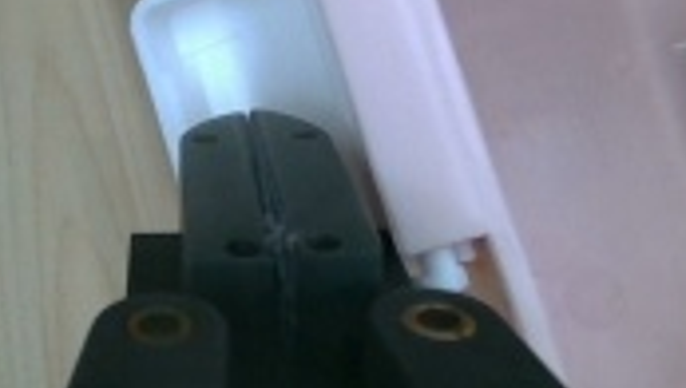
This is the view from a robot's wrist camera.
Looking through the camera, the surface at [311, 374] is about 8.4 cm away.
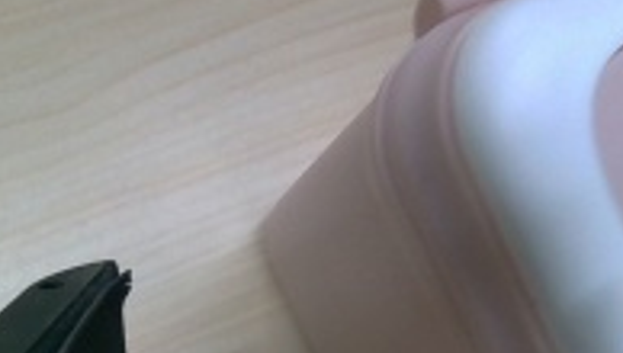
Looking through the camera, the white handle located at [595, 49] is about 11.9 cm away.
